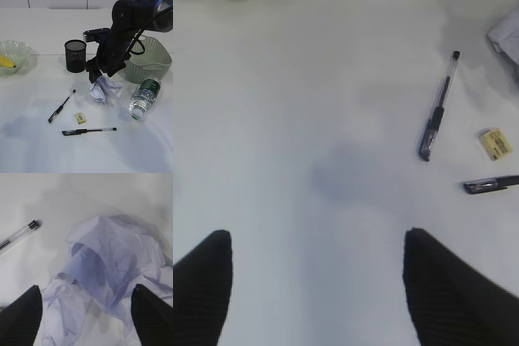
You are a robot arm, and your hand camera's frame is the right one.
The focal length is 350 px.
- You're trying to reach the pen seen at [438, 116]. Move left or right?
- Right
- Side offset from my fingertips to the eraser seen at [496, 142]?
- Right 20.3 cm
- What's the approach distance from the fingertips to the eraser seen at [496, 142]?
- 28.3 cm
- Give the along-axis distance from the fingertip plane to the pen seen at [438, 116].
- 29.5 cm
